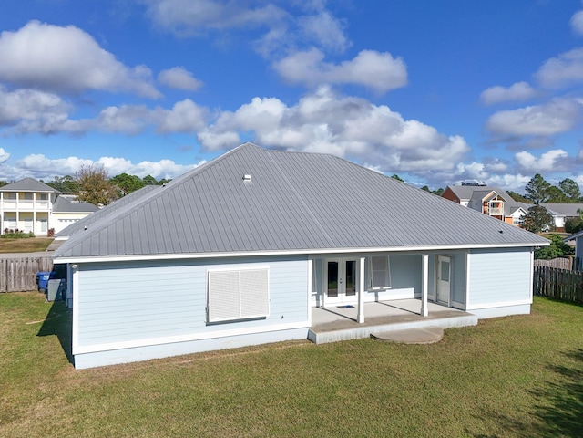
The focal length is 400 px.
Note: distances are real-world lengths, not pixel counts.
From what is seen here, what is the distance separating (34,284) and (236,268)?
13003 millimetres

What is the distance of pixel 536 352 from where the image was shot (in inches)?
423

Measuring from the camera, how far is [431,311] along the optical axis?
45.6 ft

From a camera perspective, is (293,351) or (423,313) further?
(423,313)

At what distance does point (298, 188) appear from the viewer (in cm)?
1465

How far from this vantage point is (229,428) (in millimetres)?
6973

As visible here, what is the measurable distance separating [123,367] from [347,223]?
7736mm

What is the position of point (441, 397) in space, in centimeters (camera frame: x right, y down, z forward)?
(306, 364, 817)

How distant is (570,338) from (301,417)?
30.7ft

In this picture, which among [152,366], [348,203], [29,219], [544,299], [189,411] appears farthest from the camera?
[29,219]

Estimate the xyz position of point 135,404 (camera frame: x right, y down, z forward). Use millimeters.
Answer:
(-3049, 3617, 7805)

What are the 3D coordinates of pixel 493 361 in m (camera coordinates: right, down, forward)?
(5.08, 3.59, 10.07)

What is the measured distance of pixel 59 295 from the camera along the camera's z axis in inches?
654

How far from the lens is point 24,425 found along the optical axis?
23.1ft

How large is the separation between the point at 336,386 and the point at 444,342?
4490 millimetres

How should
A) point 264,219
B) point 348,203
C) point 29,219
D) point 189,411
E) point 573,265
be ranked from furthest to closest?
point 29,219 → point 573,265 → point 348,203 → point 264,219 → point 189,411

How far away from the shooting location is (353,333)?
38.5 ft

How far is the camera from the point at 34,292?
1820 cm

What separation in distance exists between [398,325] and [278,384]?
5131 mm

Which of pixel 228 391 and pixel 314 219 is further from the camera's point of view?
pixel 314 219

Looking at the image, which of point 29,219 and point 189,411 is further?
point 29,219

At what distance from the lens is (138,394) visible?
8234mm

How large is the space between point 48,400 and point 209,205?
6341 millimetres
